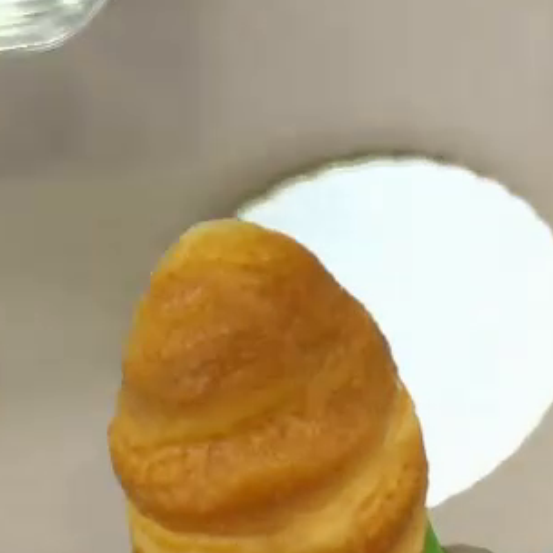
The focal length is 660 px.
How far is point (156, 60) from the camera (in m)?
0.24
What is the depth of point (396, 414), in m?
0.10
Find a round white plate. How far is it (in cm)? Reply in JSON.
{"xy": [457, 267], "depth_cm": 30.2}
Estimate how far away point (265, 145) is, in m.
0.27
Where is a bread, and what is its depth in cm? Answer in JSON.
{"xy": [267, 443], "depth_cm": 9.0}
